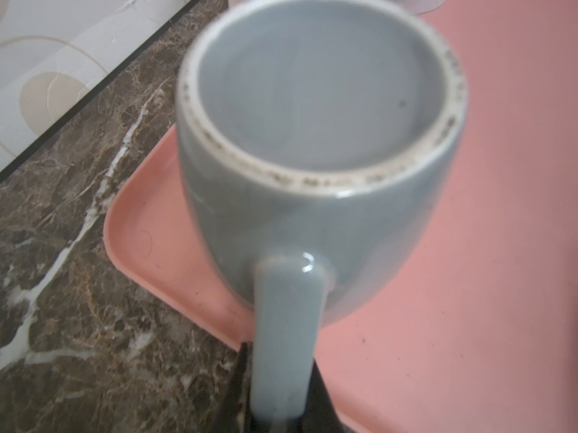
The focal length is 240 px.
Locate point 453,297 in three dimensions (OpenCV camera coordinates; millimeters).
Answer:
(85, 39, 132)

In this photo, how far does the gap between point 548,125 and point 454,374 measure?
171 millimetres

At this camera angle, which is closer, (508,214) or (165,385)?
(165,385)

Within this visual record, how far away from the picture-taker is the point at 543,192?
0.513ft

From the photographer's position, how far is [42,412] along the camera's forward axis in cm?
11.0

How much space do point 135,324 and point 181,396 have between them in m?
0.042

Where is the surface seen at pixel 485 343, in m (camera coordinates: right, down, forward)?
(0.095, 0.058, 0.124)

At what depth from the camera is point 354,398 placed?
0.113 meters

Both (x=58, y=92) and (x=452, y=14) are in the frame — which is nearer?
(x=58, y=92)

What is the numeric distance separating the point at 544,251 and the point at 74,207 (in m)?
0.281

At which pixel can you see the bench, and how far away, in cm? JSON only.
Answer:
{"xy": [42, 300], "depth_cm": 12.8}

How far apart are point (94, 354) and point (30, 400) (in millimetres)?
33

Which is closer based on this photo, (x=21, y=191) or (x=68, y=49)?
(x=21, y=191)

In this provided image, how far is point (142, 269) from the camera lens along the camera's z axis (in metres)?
0.131

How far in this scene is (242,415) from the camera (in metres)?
0.061

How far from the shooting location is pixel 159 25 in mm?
248

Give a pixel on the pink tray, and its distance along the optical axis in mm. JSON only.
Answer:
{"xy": [492, 262], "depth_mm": 139}

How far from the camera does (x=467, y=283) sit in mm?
134

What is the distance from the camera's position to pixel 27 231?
0.471ft

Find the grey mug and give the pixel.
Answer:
[320, 209]
